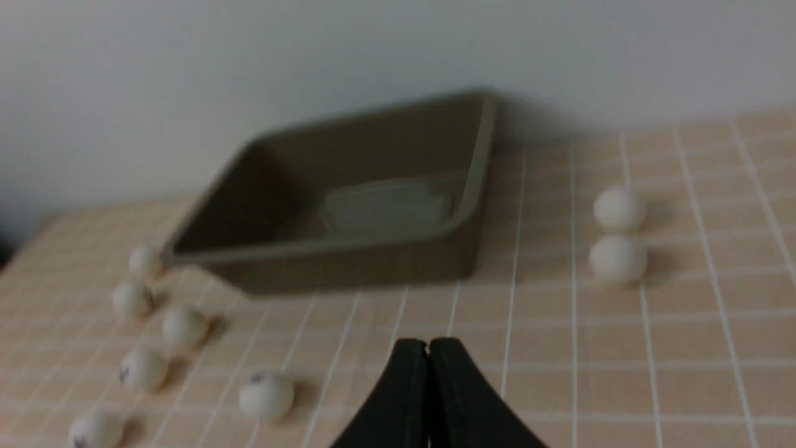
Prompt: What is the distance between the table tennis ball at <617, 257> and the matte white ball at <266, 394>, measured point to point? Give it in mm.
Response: Estimated: 275 millimeters.

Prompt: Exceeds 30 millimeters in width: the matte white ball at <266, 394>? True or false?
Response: True

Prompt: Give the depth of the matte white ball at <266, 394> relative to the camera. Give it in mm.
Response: Roughly 422 millimeters from the viewpoint.

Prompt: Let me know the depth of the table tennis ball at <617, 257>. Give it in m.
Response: The depth is 0.401 meters.

